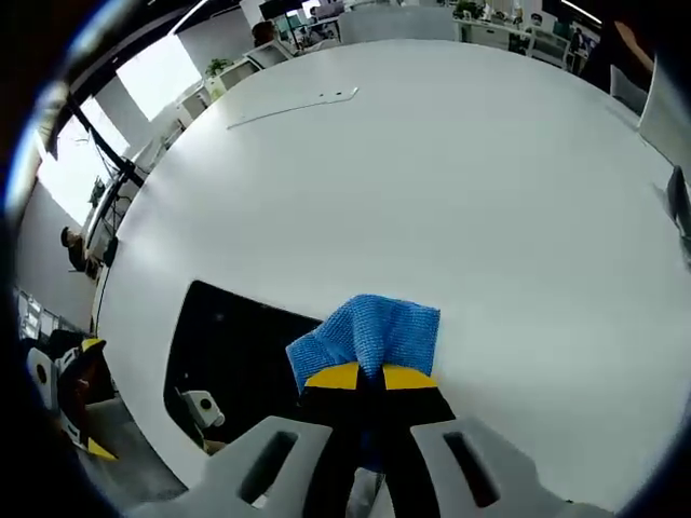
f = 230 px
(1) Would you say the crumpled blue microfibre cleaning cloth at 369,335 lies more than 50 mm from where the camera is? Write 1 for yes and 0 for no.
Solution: 1
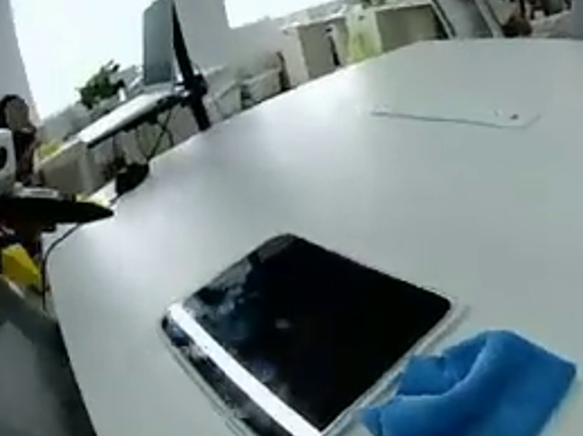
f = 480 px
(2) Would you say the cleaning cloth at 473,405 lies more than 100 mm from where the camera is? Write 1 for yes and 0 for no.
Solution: 1
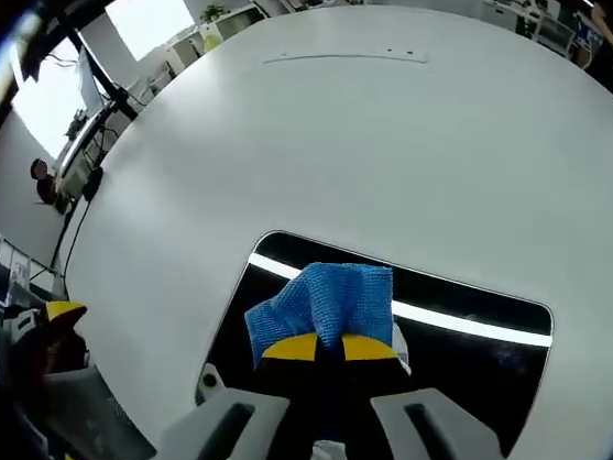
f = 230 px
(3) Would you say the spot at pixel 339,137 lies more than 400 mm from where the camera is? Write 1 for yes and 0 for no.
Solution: 0
